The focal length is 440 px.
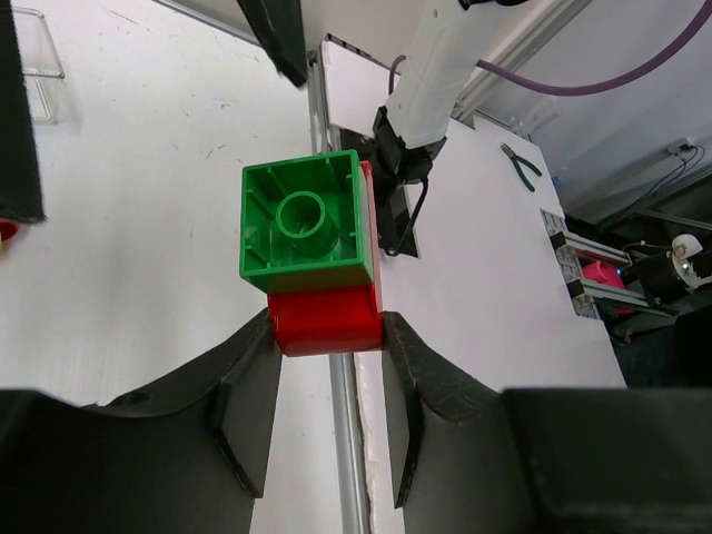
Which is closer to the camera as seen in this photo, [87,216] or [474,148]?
[87,216]

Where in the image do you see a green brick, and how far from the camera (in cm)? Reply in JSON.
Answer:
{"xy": [304, 223], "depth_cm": 12.4}

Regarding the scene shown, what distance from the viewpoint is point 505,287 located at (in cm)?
72.5

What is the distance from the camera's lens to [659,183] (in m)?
2.498

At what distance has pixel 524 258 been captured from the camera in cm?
79.6

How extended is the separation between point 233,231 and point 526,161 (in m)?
0.736

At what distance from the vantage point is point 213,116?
0.546 meters

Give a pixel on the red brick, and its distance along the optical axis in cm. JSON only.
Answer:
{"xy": [325, 317], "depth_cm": 12.6}

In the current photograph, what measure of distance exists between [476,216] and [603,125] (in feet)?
1.947

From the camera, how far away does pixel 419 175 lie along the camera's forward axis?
55.5cm

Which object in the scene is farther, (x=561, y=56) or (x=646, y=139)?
(x=646, y=139)

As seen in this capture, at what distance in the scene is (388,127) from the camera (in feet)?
1.699

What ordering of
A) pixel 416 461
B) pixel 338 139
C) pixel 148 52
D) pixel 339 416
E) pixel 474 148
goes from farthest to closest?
1. pixel 474 148
2. pixel 338 139
3. pixel 148 52
4. pixel 339 416
5. pixel 416 461

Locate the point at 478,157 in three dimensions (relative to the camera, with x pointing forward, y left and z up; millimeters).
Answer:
(870, -262, 227)

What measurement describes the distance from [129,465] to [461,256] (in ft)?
2.220

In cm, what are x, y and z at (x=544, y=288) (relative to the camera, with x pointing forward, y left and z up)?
(79.1, -35.8, -3.2)

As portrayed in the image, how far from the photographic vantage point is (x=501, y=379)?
2.035 feet

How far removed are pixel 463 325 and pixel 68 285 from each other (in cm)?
48.3

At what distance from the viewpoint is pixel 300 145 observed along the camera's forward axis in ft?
2.000
